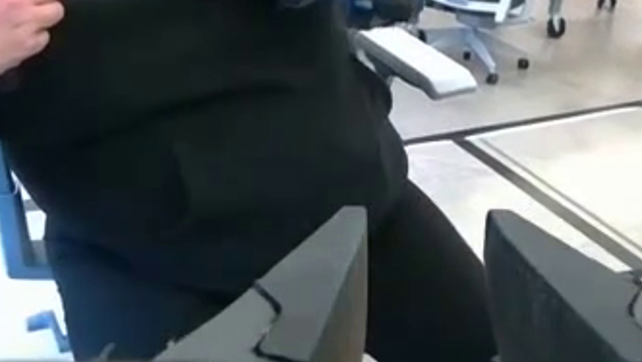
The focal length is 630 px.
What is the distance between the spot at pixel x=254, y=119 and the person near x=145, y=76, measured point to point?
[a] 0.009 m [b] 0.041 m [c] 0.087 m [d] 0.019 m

c

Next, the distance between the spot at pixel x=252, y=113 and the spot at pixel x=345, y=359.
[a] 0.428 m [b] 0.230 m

a

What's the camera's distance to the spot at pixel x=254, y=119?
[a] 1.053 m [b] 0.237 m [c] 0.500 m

c

